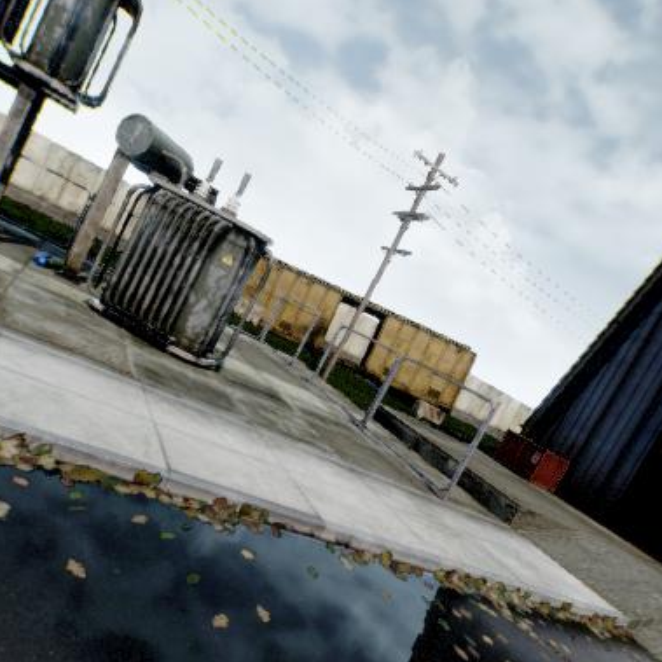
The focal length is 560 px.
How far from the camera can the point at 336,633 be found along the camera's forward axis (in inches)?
173

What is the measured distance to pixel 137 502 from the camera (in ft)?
16.1

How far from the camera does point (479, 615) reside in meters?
6.35

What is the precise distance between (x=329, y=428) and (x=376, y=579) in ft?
20.3

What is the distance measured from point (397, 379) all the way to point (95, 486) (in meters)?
25.2

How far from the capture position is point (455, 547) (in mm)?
7896

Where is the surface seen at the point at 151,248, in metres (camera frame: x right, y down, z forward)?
(-3.39, -1.48, 10.73)

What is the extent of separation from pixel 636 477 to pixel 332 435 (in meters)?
10.3

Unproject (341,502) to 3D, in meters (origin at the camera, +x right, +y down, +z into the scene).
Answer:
(0.15, 2.32, 7.27)

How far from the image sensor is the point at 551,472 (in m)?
17.5

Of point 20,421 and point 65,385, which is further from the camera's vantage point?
point 65,385

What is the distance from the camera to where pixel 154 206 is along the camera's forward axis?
11418 millimetres

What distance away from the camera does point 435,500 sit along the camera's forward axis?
10.4 meters

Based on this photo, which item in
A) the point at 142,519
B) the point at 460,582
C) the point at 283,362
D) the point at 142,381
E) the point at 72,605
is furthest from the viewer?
the point at 283,362

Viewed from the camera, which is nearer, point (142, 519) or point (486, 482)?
point (142, 519)

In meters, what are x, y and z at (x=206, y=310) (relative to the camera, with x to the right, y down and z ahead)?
(-2.43, -0.35, 11.06)

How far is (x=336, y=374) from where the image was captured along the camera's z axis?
2498 centimetres

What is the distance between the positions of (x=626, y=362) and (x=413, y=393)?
40.8 ft

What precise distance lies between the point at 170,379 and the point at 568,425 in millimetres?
14785

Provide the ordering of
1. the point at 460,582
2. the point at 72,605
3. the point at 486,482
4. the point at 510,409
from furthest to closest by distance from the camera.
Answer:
the point at 510,409, the point at 486,482, the point at 460,582, the point at 72,605

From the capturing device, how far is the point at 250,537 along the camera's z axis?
17.6 ft

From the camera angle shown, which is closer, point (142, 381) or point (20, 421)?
point (20, 421)

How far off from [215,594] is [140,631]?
2.81 ft
